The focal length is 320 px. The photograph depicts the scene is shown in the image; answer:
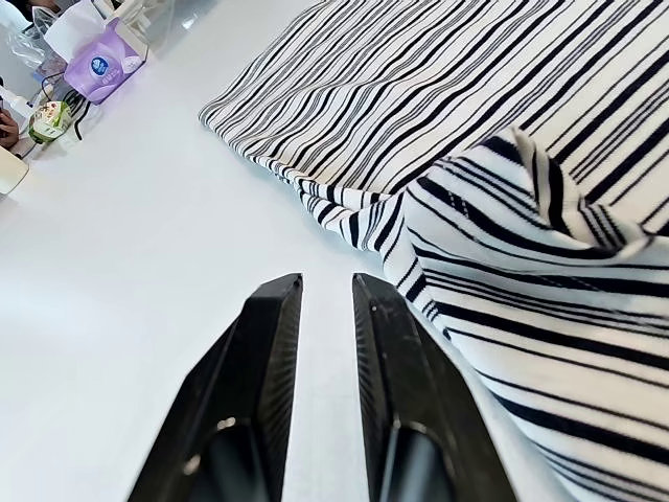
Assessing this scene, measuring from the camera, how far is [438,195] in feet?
0.336

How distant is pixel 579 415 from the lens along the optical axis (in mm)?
77

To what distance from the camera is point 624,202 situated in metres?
0.091

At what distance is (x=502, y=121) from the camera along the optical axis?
136 mm

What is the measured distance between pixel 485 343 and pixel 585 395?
0.085 feet

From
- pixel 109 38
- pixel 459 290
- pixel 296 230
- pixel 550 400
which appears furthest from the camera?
pixel 109 38

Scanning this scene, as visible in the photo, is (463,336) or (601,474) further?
(463,336)

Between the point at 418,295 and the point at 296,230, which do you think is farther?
the point at 296,230

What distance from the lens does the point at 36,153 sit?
0.558m

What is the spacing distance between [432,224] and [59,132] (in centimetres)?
70.8

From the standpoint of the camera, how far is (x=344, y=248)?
0.150 meters

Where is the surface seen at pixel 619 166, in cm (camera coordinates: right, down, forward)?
(8.7, -3.1, 9.7)

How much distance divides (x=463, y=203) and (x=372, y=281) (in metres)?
0.039

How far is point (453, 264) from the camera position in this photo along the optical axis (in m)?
0.105

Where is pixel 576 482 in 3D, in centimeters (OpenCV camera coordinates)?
(5.7, 5.1, 7.5)

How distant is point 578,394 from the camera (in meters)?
0.079

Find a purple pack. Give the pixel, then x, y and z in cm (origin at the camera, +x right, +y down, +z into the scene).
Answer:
(104, 69), at (-37.5, -32.0, 50.5)
